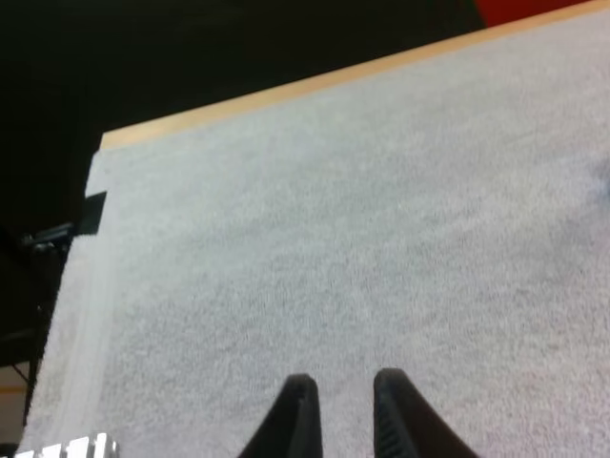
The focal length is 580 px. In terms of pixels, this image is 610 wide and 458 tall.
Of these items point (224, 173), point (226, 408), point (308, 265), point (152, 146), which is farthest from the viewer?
point (152, 146)

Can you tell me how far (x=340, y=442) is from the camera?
14.22 inches

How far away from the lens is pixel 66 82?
3.215 ft

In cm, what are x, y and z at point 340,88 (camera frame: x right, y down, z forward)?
(2.9, -17.9, 68.7)

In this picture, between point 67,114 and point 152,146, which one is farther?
point 67,114

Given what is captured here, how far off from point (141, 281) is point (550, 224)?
13.56 inches

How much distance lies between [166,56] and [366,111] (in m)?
0.492

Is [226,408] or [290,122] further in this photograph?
[290,122]

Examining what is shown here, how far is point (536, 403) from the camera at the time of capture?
352 mm

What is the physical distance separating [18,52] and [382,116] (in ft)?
2.193

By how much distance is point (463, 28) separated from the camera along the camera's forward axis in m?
1.024

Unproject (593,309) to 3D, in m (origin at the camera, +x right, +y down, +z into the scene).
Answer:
(0.185, 0.047, 0.391)

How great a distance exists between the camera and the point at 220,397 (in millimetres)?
405

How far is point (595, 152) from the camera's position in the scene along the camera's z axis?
0.506 metres

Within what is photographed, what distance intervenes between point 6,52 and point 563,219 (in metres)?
0.903

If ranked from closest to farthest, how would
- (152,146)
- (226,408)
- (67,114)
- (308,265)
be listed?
(226,408) → (308,265) → (152,146) → (67,114)

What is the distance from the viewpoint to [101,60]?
97.2 centimetres

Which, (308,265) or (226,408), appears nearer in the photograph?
(226,408)

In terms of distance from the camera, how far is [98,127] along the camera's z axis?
1028 mm

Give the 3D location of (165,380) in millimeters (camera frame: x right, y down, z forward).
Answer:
(-110, 103, 427)

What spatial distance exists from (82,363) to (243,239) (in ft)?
0.545

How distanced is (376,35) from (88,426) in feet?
2.665

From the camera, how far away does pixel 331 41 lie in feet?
3.294
